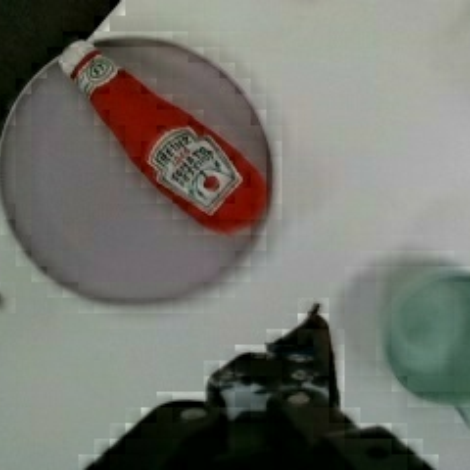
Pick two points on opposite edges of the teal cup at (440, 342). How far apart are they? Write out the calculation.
True size ≈ 11.7 cm
Opposite edges: (426, 398), (460, 269)
Apparent size = √((460 - 426)² + (398 - 269)²) = 133 px
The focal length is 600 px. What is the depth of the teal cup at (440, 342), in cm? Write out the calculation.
Depth = focal length × true size / apparent size = 600 × 11.7 / 133 = 52.8 cm
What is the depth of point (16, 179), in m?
0.51
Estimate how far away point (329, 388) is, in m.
0.12
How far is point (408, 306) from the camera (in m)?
0.54
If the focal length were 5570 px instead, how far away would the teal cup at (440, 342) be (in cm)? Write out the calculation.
Depth = focal length × true size / apparent size = 5570 × 11.7 / 133 = 490.0 cm
